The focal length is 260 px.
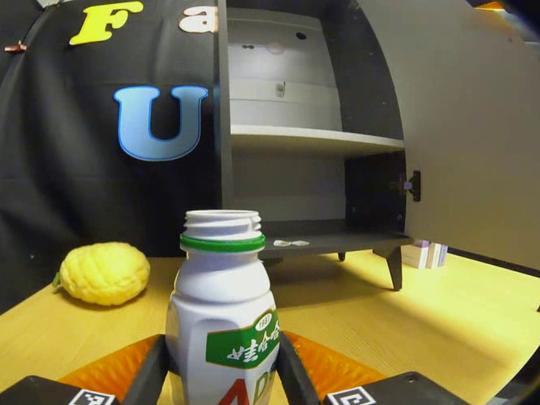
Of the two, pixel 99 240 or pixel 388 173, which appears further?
pixel 99 240

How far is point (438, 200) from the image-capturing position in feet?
1.21

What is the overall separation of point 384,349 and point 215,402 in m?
0.30

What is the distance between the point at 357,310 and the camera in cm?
41.8

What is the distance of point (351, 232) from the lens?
51.5 cm

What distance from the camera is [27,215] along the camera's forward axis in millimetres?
555

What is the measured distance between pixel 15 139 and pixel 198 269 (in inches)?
37.35

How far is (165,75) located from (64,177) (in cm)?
50.9

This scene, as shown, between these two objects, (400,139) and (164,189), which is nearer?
(400,139)

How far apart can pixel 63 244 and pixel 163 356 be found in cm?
80.4

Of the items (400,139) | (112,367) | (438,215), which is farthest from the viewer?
(400,139)

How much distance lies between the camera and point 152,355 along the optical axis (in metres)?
0.10

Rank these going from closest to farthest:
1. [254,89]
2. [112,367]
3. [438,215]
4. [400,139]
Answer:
[112,367] → [438,215] → [400,139] → [254,89]

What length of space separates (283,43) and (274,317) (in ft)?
2.75

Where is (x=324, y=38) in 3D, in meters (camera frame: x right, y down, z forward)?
(0.222, -0.631, 0.703)

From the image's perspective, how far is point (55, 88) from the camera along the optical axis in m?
0.57

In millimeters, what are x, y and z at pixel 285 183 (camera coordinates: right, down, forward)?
(40, -54, 649)

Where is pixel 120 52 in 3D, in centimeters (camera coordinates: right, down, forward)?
(-48.9, -62.5, 65.7)

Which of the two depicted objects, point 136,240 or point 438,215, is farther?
point 136,240

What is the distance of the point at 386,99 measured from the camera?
1.597ft

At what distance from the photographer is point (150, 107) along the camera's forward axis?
70.1 centimetres

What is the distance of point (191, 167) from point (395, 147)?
568 mm

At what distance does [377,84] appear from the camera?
0.51 metres
